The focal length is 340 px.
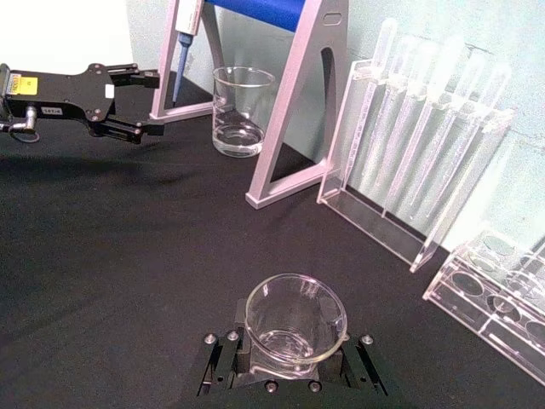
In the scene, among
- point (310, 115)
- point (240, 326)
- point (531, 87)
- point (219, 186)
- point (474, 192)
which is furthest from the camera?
point (310, 115)

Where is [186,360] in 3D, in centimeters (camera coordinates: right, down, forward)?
(-6.8, 12.6, 27.0)

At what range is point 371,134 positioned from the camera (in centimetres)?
44.1

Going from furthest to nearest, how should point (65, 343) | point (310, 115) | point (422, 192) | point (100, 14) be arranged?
point (100, 14), point (310, 115), point (422, 192), point (65, 343)

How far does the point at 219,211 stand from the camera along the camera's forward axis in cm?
42.0

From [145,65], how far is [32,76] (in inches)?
26.91

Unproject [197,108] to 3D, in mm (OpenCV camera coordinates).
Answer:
(-136, -180, 628)

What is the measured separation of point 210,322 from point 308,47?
0.288 meters

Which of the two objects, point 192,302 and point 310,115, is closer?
point 192,302

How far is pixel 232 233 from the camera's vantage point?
0.394m

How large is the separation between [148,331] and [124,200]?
0.190 meters

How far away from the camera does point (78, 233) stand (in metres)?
0.365

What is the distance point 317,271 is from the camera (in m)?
0.362

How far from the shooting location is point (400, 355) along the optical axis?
0.295 meters

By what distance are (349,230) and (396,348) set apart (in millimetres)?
153

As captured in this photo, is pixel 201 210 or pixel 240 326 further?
pixel 201 210

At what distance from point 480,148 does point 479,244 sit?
116mm

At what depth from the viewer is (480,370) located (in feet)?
0.960

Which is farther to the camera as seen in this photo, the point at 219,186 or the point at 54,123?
the point at 54,123

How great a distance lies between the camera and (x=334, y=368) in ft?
0.458

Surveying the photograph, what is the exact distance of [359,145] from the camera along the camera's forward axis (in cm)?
45.5

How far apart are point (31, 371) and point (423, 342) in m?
0.327

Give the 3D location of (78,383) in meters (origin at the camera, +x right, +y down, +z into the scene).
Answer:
(-0.143, 0.133, 0.248)
